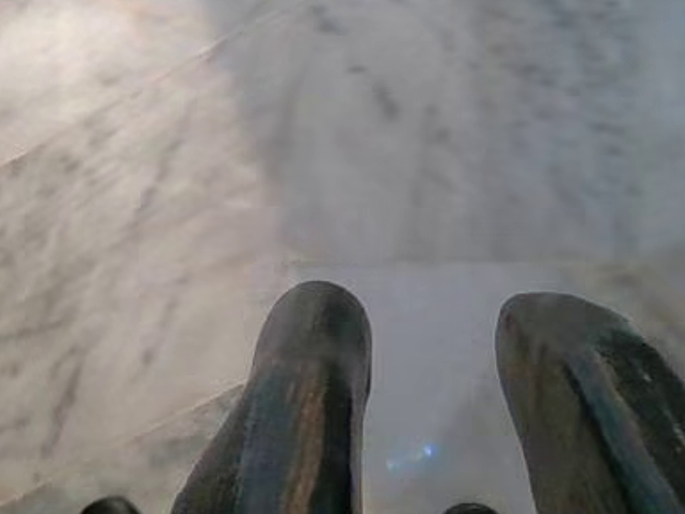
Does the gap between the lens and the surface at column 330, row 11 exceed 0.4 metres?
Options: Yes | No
Yes
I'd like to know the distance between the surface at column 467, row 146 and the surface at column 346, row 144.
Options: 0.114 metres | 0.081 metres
0.114 metres
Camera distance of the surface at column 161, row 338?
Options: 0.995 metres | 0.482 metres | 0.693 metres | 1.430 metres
0.693 metres
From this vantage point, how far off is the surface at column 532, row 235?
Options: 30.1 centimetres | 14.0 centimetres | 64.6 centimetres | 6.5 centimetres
64.6 centimetres
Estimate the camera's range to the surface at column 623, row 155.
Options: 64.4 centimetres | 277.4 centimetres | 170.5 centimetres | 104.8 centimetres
64.4 centimetres
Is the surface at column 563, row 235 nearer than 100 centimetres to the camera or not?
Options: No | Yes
Yes
